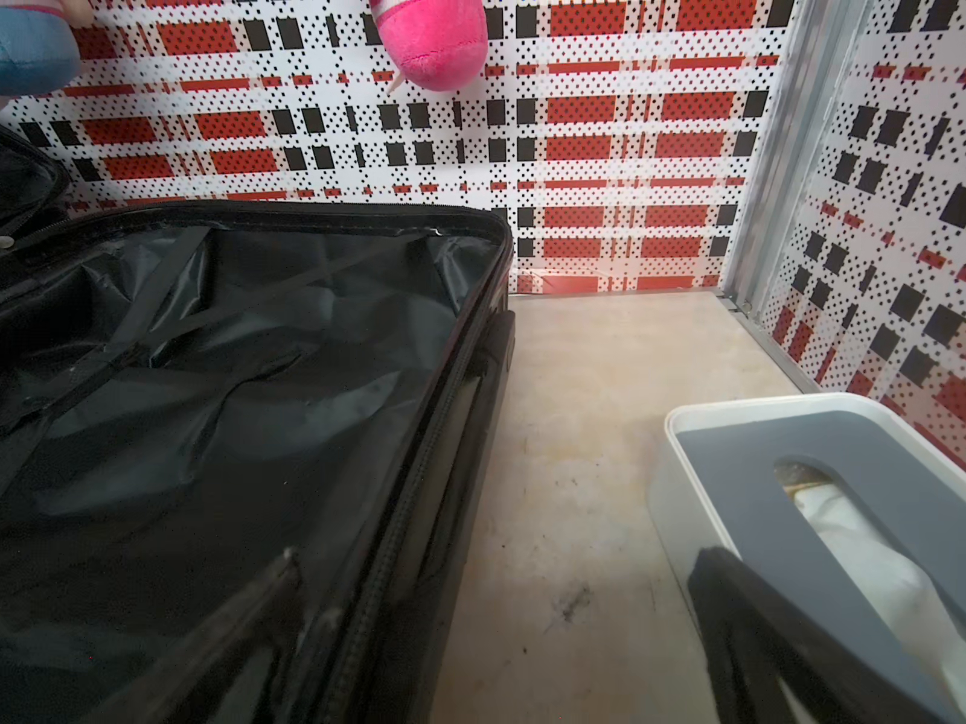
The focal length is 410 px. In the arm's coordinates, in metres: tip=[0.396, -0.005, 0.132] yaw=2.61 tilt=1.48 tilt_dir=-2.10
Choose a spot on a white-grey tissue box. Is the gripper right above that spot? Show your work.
White-grey tissue box: at (854, 450)
Going straight down, the gripper lands: below the image
Offset right in the image: about 0.193 m
Offset up in the image: about 0.110 m
Image right, in the arm's axes = (cos(yaw), sin(yaw)) = (cos(2.61), sin(2.61)) = (-0.862, 0.507)
Image up, in the arm's axes = (-sin(yaw), cos(yaw)) = (-0.507, -0.862)
Move = offset right * image right + offset up * image up = 0.193 * (-0.862, 0.507) + 0.110 * (-0.507, -0.862) = (-0.222, 0.003) m
Target = tip + move = (0.396, -0.005) + (-0.222, 0.003) = (0.174, -0.002) m
Distance to move = sqrt((-0.222)^2 + 0.003^2) = 0.222 m
Lined up (within 0.02 m)? 0.222 >= 0.02, so no
